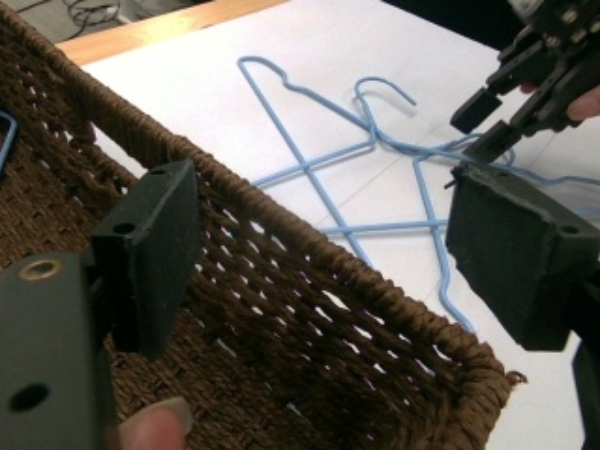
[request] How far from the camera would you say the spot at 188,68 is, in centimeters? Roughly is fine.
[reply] Around 43 cm.
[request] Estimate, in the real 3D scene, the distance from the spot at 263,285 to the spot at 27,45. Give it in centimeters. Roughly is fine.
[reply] It's about 19 cm.
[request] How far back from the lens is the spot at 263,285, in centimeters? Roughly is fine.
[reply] Its depth is about 17 cm.
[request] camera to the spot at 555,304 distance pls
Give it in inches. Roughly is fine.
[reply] Approximately 3 in.
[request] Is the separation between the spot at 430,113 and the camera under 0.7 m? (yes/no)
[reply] Yes
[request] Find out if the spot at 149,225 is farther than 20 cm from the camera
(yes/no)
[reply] No
